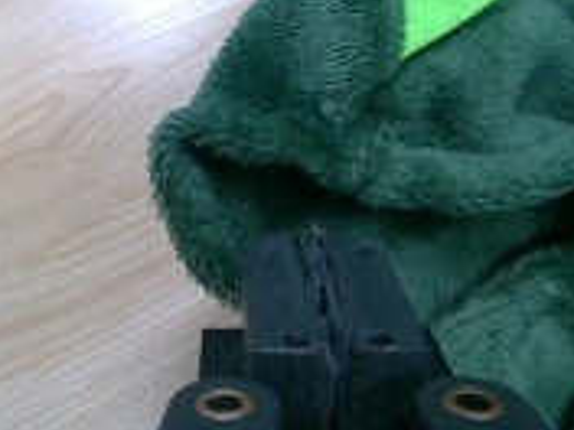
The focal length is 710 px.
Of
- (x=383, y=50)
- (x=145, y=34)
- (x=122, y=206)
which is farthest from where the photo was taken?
(x=145, y=34)

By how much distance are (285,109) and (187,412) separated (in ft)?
0.16

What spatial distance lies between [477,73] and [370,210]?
3.4 centimetres

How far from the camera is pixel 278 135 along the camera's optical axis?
0.318ft

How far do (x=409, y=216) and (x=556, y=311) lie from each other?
0.122 feet

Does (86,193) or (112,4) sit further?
(112,4)

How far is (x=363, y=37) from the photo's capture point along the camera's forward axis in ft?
0.40

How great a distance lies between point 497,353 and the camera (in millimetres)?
121

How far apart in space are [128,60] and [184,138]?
0.17 metres

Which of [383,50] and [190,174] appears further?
[383,50]

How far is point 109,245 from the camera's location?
20.9 centimetres

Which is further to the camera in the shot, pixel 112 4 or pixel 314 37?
pixel 112 4

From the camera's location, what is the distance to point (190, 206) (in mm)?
98

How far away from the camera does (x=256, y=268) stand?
9.3 centimetres

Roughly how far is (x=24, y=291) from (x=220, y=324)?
5.7 cm

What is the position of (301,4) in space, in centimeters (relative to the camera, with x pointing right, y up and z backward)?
(0.2, 3.3, -11.2)

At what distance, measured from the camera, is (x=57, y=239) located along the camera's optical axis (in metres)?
0.21

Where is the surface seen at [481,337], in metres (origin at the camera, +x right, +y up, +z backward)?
(0.032, -0.021, -0.120)

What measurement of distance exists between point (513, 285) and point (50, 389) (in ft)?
0.39

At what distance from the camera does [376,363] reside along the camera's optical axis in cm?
7.6

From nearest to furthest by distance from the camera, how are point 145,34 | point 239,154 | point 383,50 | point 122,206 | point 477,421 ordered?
point 477,421 → point 239,154 → point 383,50 → point 122,206 → point 145,34

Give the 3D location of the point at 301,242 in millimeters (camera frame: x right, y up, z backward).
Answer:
(2, -4, -99)

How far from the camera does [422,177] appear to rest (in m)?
0.10
